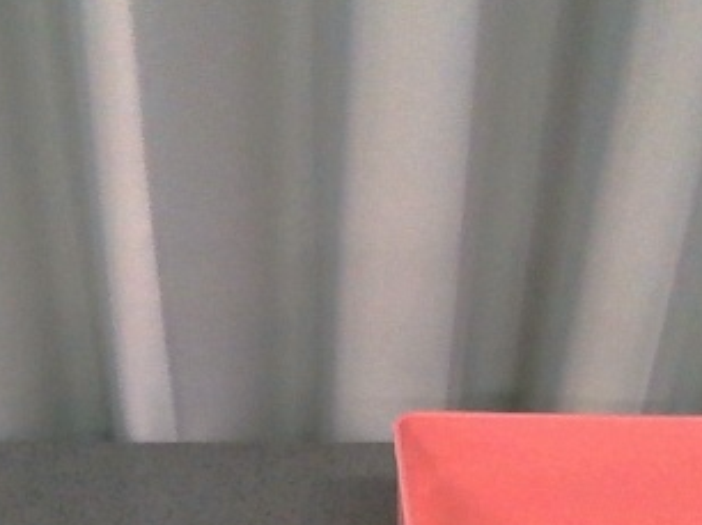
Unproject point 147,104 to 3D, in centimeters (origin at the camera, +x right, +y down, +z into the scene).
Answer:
(-12.3, -9.5, 55.9)

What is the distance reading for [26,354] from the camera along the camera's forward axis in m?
0.66

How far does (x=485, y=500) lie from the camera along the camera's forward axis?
1.726ft

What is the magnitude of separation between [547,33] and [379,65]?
0.357ft

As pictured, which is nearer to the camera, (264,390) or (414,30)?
(414,30)

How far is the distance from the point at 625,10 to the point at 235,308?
307mm

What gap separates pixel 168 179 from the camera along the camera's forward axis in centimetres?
58.3

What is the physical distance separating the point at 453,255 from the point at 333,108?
12.4 cm

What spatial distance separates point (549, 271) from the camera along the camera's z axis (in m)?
0.67

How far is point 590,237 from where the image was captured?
2.058 feet

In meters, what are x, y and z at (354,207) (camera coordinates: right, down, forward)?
(0.001, -0.035, 0.614)

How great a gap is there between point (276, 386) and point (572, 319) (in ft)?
0.72

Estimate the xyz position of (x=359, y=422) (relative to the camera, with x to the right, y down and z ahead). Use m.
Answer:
(0.006, 0.121, 0.682)

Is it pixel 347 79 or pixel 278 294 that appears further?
pixel 278 294

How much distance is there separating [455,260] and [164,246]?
193mm

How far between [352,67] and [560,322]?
23.7 cm

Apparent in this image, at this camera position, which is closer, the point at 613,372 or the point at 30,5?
the point at 30,5

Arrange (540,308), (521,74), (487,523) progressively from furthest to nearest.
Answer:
1. (540,308)
2. (521,74)
3. (487,523)

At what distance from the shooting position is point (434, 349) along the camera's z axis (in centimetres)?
64.9

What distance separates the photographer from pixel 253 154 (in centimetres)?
60.5

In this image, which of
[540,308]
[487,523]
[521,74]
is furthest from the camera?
[540,308]

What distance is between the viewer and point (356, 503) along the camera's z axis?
59.8 centimetres

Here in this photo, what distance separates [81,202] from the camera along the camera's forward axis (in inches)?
24.60
